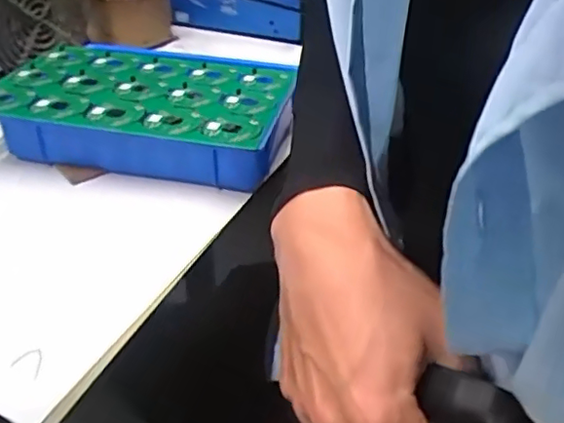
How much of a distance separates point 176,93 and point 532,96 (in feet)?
1.176

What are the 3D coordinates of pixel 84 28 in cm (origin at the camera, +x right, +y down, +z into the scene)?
(-19.4, -18.0, 60.4)

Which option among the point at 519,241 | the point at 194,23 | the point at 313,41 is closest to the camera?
the point at 519,241

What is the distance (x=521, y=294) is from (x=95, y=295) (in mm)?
323

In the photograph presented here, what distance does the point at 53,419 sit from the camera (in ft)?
0.916

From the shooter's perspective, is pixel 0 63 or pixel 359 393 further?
pixel 0 63

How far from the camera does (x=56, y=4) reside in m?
0.566

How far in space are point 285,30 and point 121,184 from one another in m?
0.329

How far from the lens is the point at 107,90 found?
0.461 m

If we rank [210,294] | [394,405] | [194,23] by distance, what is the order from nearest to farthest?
[394,405], [210,294], [194,23]

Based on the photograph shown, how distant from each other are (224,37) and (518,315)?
59.1 cm

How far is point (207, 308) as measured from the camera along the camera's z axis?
23.07 inches

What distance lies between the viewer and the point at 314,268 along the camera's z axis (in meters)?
0.271

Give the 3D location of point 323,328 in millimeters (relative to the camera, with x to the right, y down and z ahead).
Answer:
(18, 51, 262)

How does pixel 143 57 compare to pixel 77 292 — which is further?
pixel 143 57

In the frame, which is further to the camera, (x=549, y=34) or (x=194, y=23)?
(x=194, y=23)

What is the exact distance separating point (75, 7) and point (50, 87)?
166 mm

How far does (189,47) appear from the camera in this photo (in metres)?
0.706

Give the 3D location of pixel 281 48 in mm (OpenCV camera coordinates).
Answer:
(-1, -189, 704)

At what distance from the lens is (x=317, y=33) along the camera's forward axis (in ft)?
1.269

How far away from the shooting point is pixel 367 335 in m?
0.250

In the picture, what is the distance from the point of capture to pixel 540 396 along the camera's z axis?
0.199m

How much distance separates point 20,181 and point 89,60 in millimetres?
141
